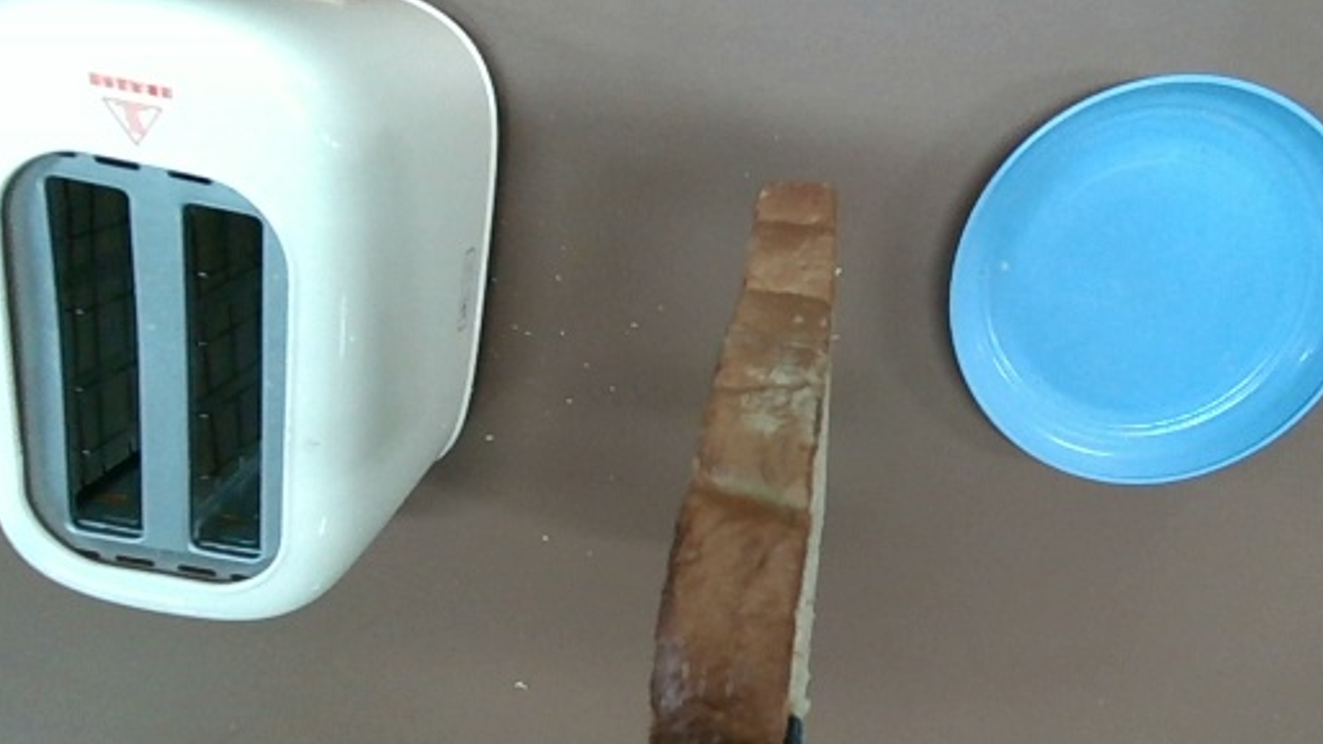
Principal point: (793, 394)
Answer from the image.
1. Hey, could you tell me where the white toaster sits relative to the gripper camera? Give me x, y, z in inches, with the axes defined as x right, y down, z forward.
(-6.8, -2.6, 11.9)
2. Identify the slice and give its position relative to the camera as x, y, z in inches, using the axes x right, y down, z forward.
(-0.3, 1.1, 5.0)
